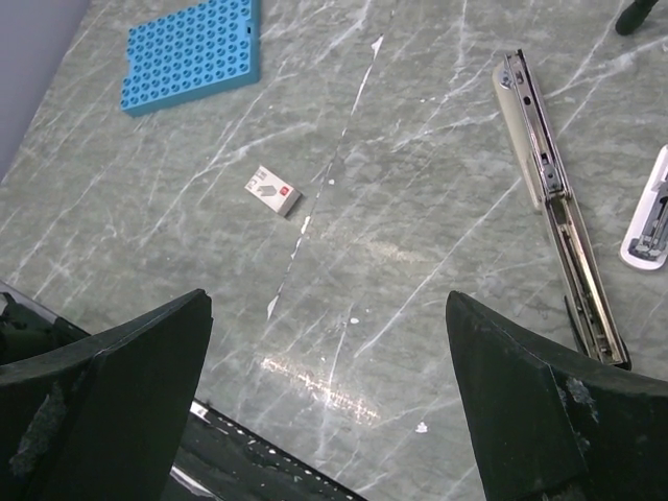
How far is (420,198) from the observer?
15.24 inches

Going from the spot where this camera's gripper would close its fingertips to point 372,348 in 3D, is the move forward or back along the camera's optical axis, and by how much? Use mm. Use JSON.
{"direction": "forward", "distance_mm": 220}

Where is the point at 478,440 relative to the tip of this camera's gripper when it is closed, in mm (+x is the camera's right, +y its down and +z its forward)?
(43, 35, -36)

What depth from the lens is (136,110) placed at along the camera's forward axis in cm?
52.7

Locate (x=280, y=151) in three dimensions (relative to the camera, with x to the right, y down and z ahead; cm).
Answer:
(-6.8, -10.6, 45.2)

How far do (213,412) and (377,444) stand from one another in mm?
167

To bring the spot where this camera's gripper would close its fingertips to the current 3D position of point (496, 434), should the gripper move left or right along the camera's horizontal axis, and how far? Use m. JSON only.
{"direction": "right", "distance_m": 0.043}

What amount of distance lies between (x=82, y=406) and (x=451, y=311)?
0.359 feet

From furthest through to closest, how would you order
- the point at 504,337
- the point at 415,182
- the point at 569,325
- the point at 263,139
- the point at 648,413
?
1. the point at 263,139
2. the point at 415,182
3. the point at 569,325
4. the point at 504,337
5. the point at 648,413

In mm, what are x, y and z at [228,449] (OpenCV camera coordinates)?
(-108, 192, 389)

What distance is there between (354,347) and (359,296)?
0.150 ft

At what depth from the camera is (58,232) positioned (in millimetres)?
539

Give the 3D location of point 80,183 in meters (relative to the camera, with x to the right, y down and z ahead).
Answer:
(-0.351, -0.088, 0.548)

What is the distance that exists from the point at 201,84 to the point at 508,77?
343 millimetres

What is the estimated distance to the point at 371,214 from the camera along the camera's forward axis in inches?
15.75

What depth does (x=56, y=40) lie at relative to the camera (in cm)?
64.5

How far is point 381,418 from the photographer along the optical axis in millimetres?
352

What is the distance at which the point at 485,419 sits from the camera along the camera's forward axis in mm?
107

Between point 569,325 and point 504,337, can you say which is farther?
point 569,325

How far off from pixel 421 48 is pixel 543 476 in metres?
0.432

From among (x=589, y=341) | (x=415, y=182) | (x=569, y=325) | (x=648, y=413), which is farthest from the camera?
(x=415, y=182)

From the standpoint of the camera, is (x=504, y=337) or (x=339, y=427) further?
(x=339, y=427)

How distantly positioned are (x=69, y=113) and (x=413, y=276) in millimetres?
557

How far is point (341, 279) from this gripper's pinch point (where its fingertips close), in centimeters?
24.5

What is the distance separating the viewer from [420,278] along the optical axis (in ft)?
1.213

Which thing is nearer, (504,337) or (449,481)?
(504,337)

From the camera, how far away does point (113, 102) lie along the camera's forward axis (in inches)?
22.22
